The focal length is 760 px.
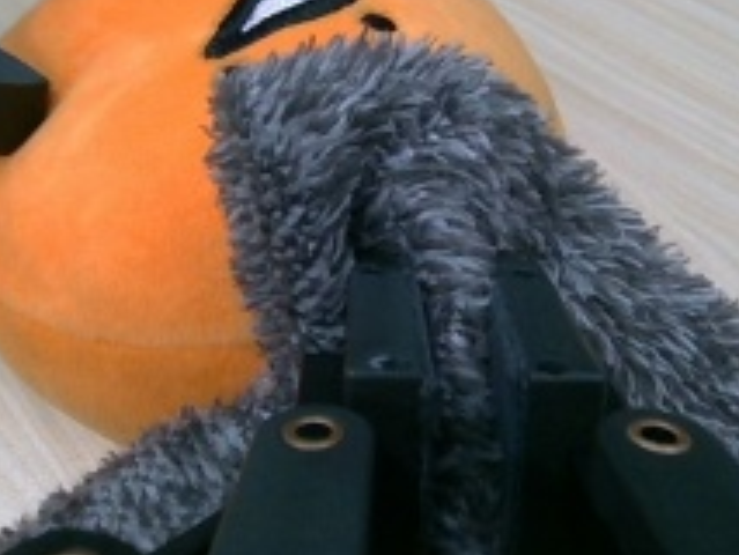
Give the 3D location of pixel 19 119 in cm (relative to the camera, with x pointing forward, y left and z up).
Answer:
(14.6, 6.8, 3.1)

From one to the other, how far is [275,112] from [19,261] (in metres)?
0.065

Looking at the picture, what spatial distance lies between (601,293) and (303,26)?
0.079 meters

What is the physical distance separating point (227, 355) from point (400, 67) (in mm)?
54

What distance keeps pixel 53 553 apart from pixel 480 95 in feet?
0.301

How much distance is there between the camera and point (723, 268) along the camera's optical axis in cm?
20.6

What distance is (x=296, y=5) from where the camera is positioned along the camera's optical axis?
146 millimetres

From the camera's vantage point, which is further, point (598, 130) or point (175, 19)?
point (598, 130)

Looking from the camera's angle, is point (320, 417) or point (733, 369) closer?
point (320, 417)

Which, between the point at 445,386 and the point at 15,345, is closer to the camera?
the point at 445,386

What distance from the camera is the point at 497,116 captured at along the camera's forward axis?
0.396 ft

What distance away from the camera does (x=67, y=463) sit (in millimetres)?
179

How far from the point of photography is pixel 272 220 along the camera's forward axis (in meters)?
0.105

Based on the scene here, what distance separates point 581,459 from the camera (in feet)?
0.233

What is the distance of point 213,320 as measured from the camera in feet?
0.390

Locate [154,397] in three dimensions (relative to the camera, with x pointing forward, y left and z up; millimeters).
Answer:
(133, 38, -21)

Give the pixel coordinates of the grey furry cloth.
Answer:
[414, 168]

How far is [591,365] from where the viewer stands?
0.241 feet
